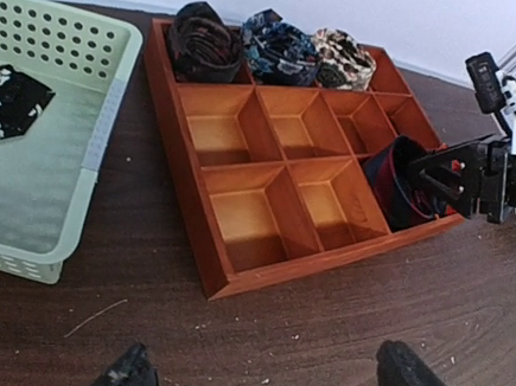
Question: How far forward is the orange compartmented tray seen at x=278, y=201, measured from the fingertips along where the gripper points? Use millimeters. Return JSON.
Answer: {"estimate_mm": 246}

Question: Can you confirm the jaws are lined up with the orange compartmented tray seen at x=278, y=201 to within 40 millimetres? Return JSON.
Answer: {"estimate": false}

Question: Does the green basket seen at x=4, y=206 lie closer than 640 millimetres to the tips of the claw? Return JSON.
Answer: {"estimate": true}

